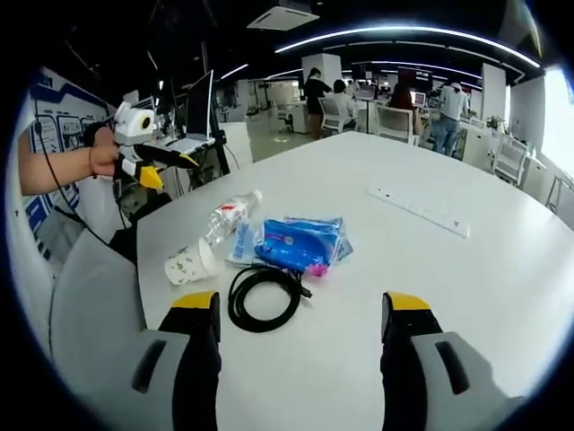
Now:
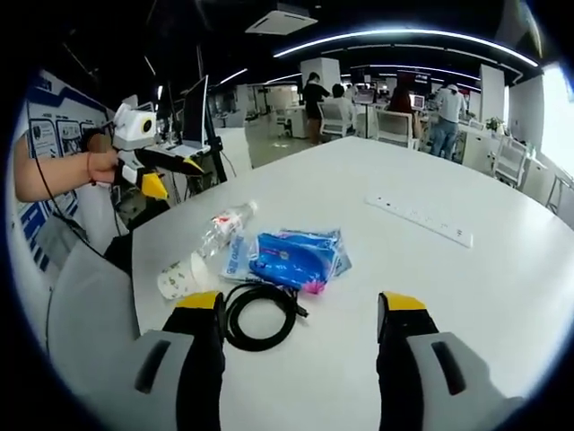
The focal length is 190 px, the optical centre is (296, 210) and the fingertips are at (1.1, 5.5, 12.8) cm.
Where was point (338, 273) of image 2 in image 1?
[340, 257]
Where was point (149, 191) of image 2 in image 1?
[148, 183]
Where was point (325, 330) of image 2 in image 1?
[328, 312]
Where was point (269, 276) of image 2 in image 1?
[274, 259]
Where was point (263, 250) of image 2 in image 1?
[268, 235]
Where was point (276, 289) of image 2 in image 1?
[281, 272]
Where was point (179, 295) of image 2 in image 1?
[186, 280]
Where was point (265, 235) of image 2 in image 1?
[271, 221]
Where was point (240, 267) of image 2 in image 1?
[246, 252]
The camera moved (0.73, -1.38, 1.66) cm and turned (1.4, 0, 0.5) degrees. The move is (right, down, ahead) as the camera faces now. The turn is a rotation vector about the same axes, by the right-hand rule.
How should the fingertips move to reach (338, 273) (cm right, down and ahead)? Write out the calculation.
Same point in image 1: (340, 257)
Lens distortion: too large to triangulate
Depth by eye ~ 27.6 cm
Right of the camera ~ 6.5 cm
Down from the camera ~ 9.7 cm
Offset = (right, down, depth) - fingertips = (6.5, 9.7, 27.6) - (1.1, 5.5, 12.8) = (5.4, 4.2, 14.8) cm
Would the fingertips close on that exact spot? no
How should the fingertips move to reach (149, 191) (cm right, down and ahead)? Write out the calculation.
Same point in image 1: (148, 183)
Lens distortion: too large to triangulate
Depth by eye ~ 20.4 cm
Right of the camera ~ -20.4 cm
Down from the camera ~ -2.5 cm
Offset = (right, down, depth) - fingertips = (-20.4, -2.5, 20.4) - (1.1, 5.5, 12.8) = (-21.5, -8.0, 7.6) cm
Would the fingertips close on that exact spot? no
